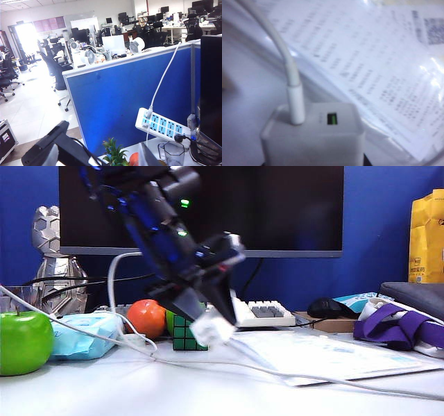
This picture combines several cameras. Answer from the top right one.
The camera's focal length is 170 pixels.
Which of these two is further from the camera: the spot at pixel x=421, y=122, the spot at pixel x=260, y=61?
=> The spot at pixel x=421, y=122
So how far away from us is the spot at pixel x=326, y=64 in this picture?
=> Approx. 0.15 m
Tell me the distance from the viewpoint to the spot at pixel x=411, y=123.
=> Approx. 0.17 m
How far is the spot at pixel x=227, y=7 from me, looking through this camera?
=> Approx. 0.14 m
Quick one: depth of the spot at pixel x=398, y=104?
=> Approx. 0.16 m
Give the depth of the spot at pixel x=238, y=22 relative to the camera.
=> Approx. 0.14 m
